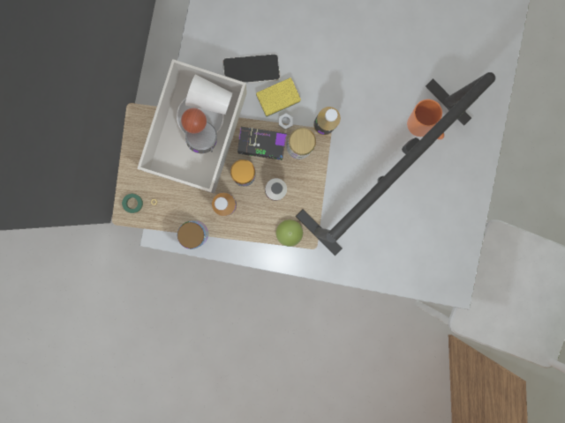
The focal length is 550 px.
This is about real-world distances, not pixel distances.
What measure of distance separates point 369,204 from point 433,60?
0.575 metres

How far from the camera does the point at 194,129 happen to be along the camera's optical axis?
1.421 m

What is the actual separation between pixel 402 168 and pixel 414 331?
1.344 m

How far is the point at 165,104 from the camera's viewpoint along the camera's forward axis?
4.846ft

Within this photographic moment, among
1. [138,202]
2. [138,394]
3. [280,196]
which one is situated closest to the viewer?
[280,196]

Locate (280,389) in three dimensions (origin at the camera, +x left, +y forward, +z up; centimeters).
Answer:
(1.0, 238.6, -78.0)

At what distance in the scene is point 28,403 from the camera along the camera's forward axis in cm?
233.7

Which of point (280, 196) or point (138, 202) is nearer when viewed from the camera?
point (280, 196)

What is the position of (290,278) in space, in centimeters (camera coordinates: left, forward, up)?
(-3.3, 238.9, -29.5)

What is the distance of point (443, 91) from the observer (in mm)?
1565

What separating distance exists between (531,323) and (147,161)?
4.777ft

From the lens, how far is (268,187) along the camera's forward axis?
141.8 cm

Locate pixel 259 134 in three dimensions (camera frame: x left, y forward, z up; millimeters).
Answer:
(64, 1486, 210)

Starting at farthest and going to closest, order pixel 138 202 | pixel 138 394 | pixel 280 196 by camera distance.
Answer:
pixel 138 394, pixel 138 202, pixel 280 196

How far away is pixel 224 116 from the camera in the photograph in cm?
154.5

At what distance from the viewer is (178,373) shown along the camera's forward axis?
2366 millimetres

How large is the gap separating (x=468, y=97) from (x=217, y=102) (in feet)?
2.063

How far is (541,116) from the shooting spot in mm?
2442

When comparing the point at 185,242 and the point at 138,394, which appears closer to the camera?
the point at 185,242

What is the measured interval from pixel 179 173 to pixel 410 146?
63.5 centimetres

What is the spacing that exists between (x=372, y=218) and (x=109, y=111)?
1087 mm

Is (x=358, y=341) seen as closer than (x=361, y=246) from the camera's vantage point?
No

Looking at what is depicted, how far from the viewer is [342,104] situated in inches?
61.64
